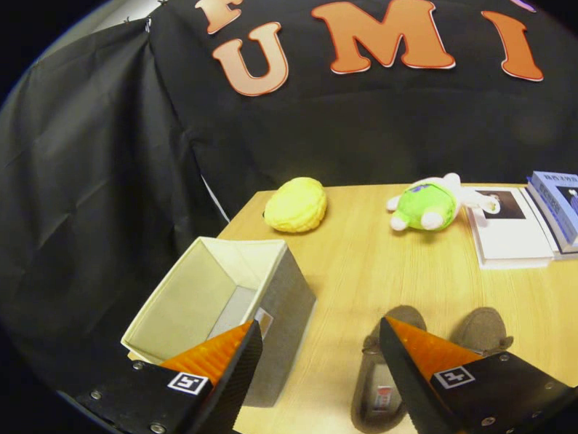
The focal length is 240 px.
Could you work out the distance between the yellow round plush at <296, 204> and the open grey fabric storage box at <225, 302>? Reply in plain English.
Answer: Going straight from the yellow round plush at <296, 204> to the open grey fabric storage box at <225, 302> covers 29.7 centimeters.
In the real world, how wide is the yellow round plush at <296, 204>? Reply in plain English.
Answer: The real width of the yellow round plush at <296, 204> is roughly 15.1 centimeters.
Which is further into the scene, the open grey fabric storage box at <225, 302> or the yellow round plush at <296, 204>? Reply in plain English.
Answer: Between the open grey fabric storage box at <225, 302> and the yellow round plush at <296, 204>, the one lying at greater depth is the yellow round plush.
